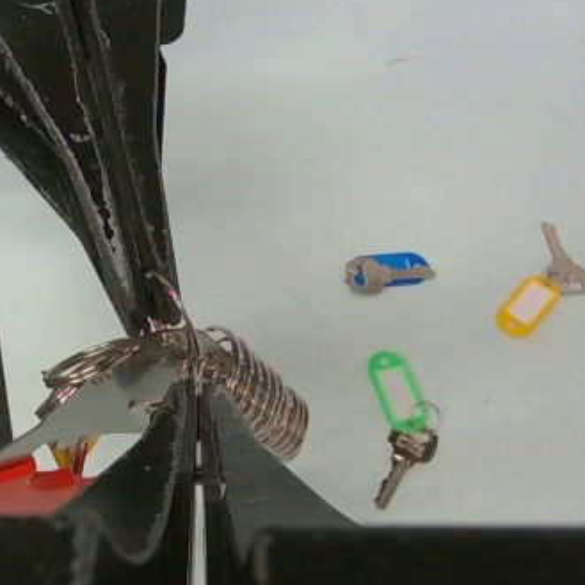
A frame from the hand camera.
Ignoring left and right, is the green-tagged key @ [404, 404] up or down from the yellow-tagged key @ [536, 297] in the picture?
Down

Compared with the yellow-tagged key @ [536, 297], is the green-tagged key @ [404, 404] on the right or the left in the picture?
Left

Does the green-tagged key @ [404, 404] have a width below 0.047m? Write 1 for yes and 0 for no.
1

